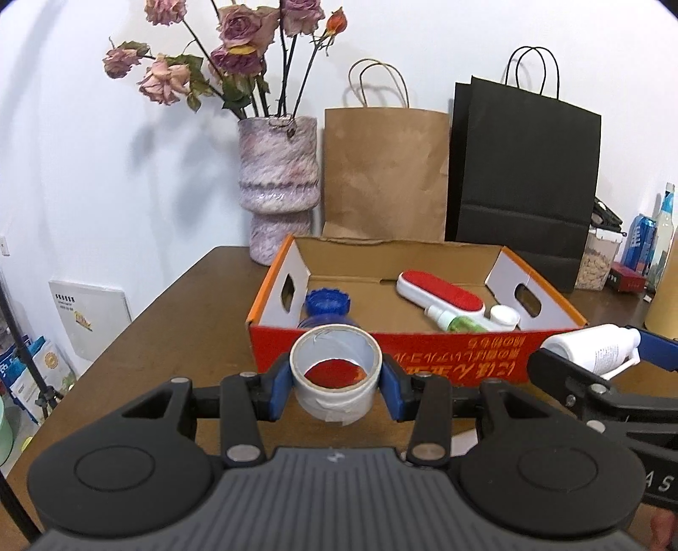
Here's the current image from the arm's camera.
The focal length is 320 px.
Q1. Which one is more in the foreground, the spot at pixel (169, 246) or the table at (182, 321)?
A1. the table at (182, 321)

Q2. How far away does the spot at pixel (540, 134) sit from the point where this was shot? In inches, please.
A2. 14.6 in

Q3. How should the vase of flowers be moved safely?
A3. Upright, gripping the vase body firmly.

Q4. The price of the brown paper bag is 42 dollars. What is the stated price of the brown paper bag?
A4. The stated price of the brown paper bag is 42 dollars.

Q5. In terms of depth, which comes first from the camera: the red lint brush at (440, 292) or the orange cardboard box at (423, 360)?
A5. the orange cardboard box

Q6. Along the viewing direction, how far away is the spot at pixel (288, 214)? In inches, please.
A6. 18.9 in

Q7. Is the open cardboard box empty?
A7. No, the open cardboard box contains several items.

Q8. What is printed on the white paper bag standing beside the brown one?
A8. The bag beside it is black, not white.

